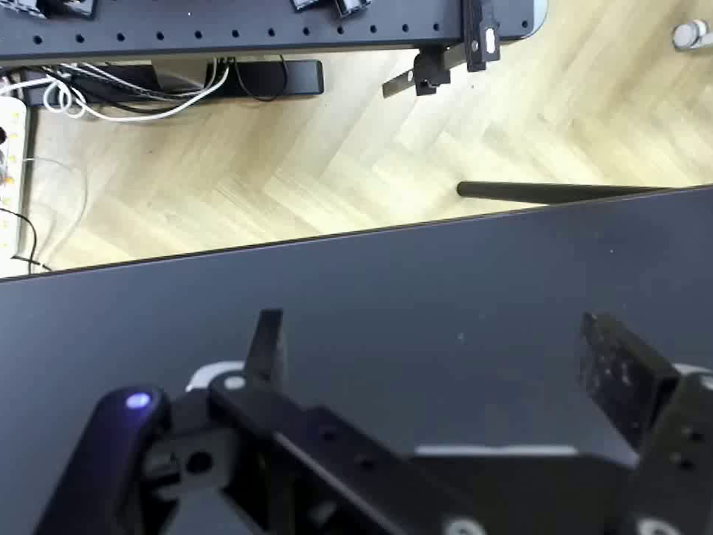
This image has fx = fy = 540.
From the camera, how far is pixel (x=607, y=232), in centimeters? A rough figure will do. 60 cm
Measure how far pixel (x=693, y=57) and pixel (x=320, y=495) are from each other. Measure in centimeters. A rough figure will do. 171 cm
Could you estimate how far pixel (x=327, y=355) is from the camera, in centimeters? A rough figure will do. 53 cm
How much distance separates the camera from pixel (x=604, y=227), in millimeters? 595 mm
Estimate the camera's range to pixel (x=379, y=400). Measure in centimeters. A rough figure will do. 56 cm
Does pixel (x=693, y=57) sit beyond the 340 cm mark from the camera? nope
